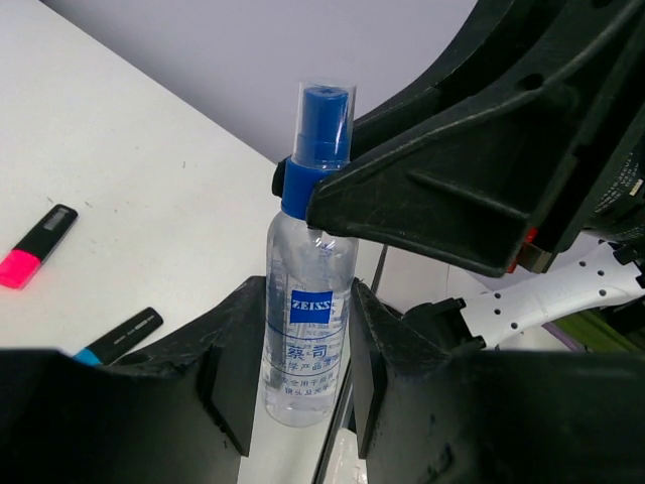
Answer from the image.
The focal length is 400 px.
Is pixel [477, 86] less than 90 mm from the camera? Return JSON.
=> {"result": false}
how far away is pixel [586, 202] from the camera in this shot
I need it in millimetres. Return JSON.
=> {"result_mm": 133}
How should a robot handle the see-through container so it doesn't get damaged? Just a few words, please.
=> Grip gently, keep it upright.
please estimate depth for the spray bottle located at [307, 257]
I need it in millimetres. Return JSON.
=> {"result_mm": 125}
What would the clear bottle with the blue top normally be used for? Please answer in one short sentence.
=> It is normally used to spray a liquid, probably a lens cleaner.
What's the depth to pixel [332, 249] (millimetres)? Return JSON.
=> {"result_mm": 125}
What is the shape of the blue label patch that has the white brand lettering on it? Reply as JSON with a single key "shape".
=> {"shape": "rectangle"}
